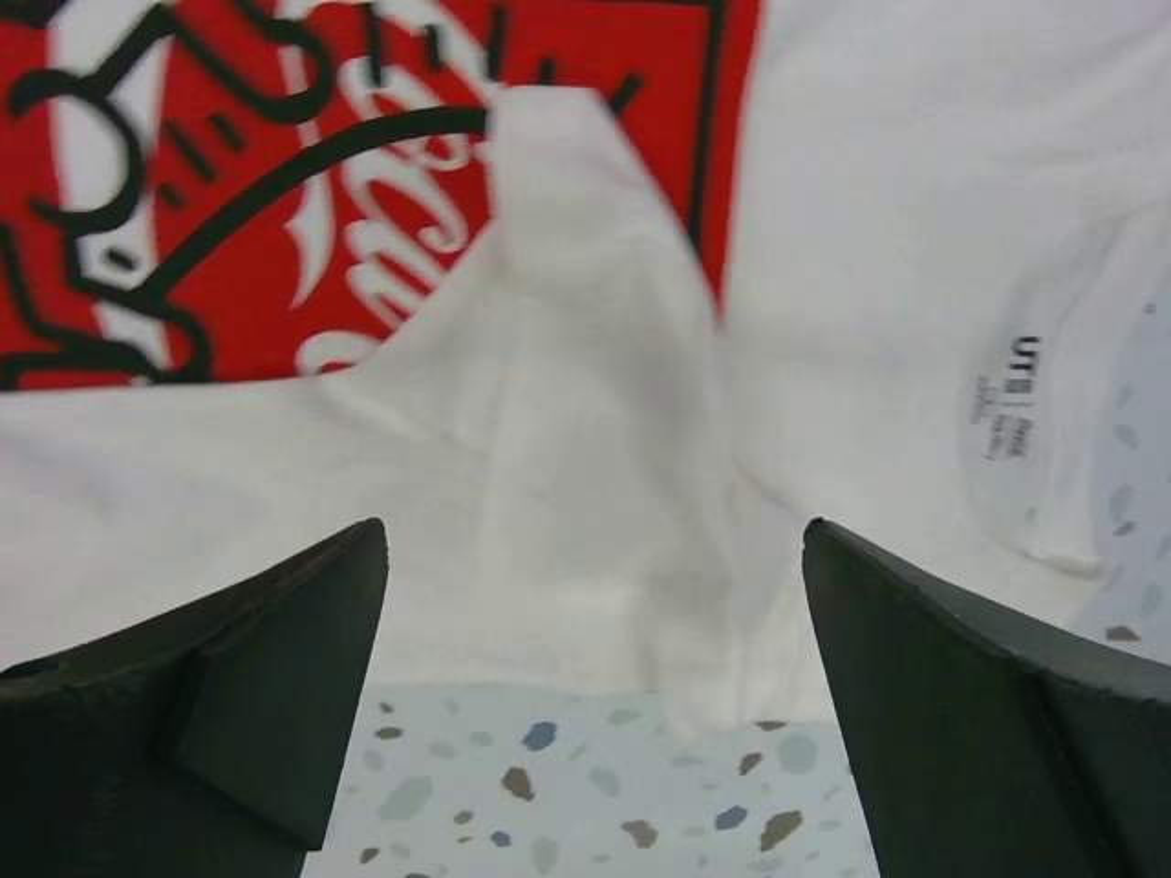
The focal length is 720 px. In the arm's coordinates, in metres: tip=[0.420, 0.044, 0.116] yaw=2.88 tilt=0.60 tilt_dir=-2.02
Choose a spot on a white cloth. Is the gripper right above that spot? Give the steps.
White cloth: at (531, 438)
Going straight down, the gripper lands at: (557, 418)
Gap right in the image: about -0.010 m
Gap up in the image: about -0.007 m
Image right, in the arm's axes = (cos(yaw), sin(yaw)) = (cos(2.88), sin(2.88)) = (-0.966, 0.259)
Image up, in the arm's axes = (-sin(yaw), cos(yaw)) = (-0.259, -0.966)
Move = gap right * image right + gap up * image up = -0.010 * (-0.966, 0.259) + (-0.007) * (-0.259, -0.966) = (0.011, 0.004) m
Goal = tip + move = (0.420, 0.044) + (0.011, 0.004) = (0.431, 0.048) m
Distance to move = sqrt(0.011^2 + 0.004^2) = 0.012 m
Lined up (within 0.02 m)? 0.012 < 0.02, so yes
